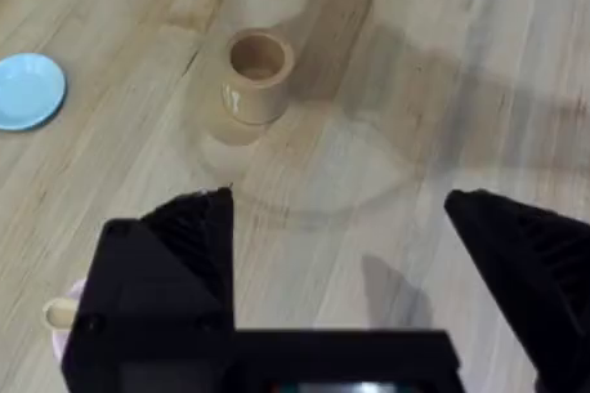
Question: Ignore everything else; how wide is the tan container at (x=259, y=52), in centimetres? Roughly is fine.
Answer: 5 centimetres

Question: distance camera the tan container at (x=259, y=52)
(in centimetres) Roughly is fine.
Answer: 39 centimetres

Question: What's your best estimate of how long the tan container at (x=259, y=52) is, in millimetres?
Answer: 78 millimetres

